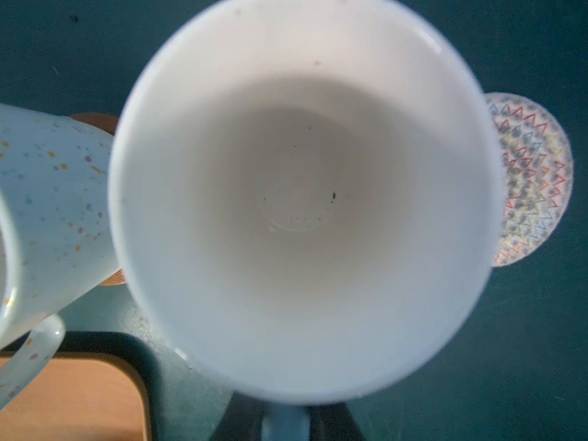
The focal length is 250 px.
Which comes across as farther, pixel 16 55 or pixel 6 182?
pixel 16 55

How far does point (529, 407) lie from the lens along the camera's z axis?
20.5cm

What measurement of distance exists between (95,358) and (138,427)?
6.4 centimetres

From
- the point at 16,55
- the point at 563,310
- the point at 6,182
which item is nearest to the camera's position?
the point at 6,182

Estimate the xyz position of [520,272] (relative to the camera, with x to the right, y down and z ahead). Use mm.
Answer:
(157, 33, 185)

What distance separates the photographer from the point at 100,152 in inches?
4.03

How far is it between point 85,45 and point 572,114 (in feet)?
1.04

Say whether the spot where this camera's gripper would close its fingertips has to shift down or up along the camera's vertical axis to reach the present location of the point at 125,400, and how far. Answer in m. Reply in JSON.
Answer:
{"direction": "down", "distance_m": 0.084}

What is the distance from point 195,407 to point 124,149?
0.701ft

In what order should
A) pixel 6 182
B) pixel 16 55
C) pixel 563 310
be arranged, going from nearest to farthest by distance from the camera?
pixel 6 182 → pixel 16 55 → pixel 563 310

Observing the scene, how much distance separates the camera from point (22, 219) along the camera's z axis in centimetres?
6.7

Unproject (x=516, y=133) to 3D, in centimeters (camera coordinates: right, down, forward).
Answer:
(14.1, -5.2, 16.3)

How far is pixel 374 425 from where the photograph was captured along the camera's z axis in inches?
8.08

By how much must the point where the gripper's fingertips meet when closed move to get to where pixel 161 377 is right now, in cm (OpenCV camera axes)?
(-9.6, 6.8, 9.4)

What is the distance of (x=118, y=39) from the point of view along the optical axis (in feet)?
0.48

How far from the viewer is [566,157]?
16.6 centimetres

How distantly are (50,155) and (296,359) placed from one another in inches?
3.97

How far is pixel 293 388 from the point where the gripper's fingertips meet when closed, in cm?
4.0

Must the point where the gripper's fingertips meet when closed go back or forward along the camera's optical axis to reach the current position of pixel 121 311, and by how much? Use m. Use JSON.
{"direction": "forward", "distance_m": 0.083}

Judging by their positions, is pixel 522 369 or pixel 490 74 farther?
pixel 522 369

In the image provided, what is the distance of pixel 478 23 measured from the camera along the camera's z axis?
0.501 ft

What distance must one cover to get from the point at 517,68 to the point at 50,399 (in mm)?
398

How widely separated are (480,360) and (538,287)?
64 mm

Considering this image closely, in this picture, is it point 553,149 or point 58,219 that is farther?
point 553,149

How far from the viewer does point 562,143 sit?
0.539 feet

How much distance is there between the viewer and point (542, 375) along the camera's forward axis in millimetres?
201

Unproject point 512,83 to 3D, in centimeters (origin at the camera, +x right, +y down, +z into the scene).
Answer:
(13.8, -8.1, 16.0)
